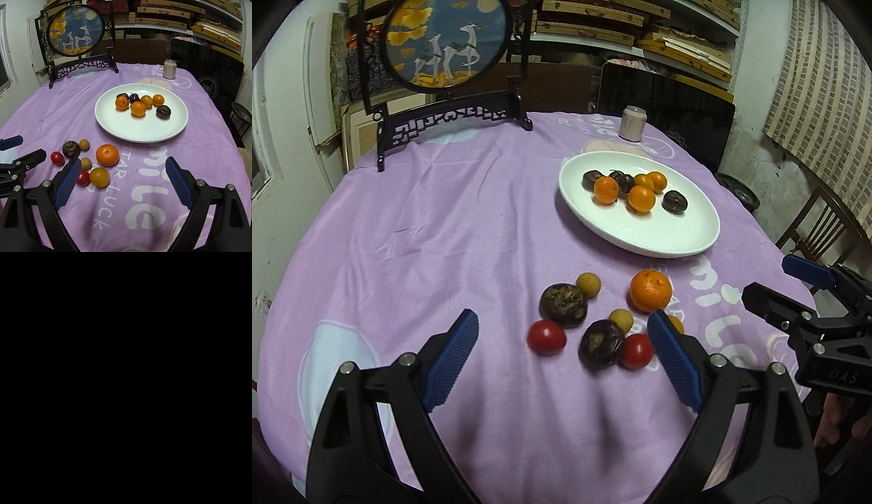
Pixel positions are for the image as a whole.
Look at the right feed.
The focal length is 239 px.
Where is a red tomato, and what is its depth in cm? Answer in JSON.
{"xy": [546, 336], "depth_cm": 17.9}
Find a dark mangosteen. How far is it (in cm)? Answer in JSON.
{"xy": [599, 342], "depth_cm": 17.7}
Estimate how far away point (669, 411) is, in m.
0.16
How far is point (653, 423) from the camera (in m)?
0.15
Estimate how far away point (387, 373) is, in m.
0.06
